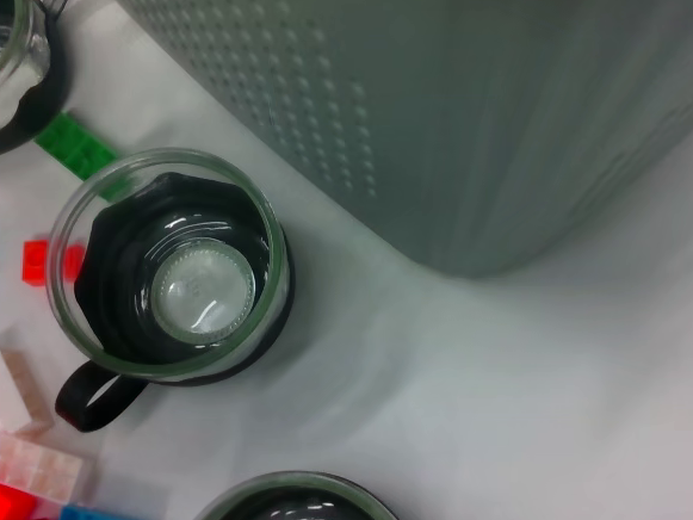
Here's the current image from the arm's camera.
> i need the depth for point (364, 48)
14 centimeters
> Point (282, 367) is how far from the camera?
26 centimeters
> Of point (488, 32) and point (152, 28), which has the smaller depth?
Point (488, 32)
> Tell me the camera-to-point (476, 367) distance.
26 centimeters
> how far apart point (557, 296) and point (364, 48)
15 centimeters
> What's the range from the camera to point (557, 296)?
26 centimeters
